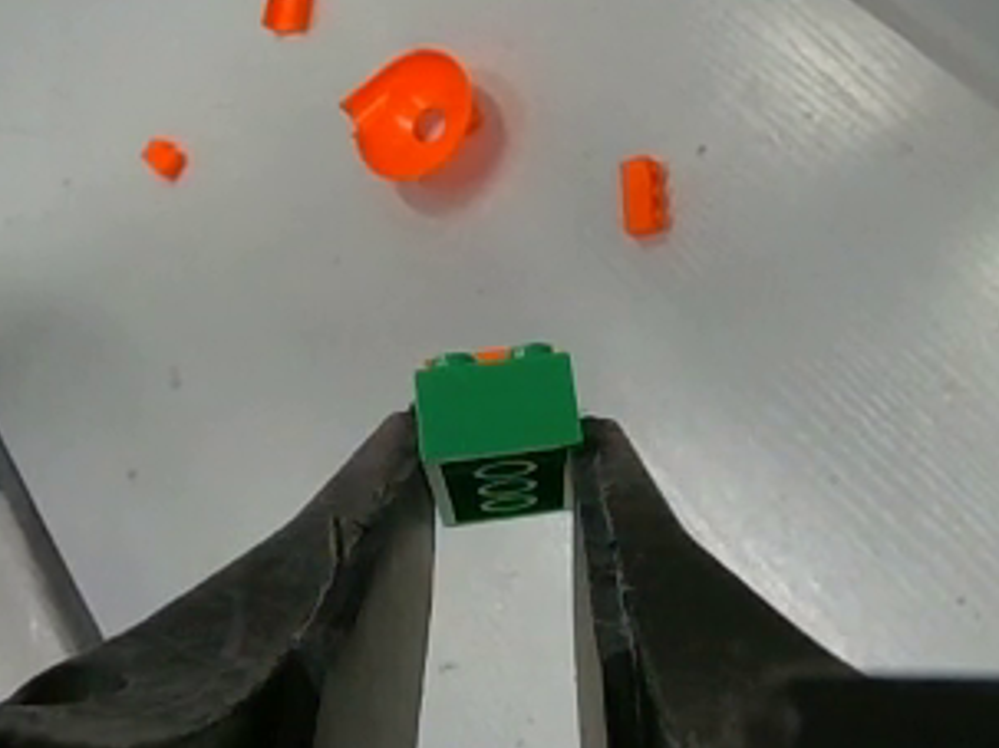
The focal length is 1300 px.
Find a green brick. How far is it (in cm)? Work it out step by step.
Position in the image: (499, 423)
Opposite edges: (419, 443), (580, 425)
Apparent size = sqrt((580 - 419)^2 + (443 - 425)^2) = 162 px
Physical size: about 1.6 cm
Distance from the camera = focal length * physical size / apparent size = 1300 * 1.6 / 162 = 12.8 cm
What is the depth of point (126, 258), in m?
0.524
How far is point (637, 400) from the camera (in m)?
0.394
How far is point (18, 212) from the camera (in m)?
0.567
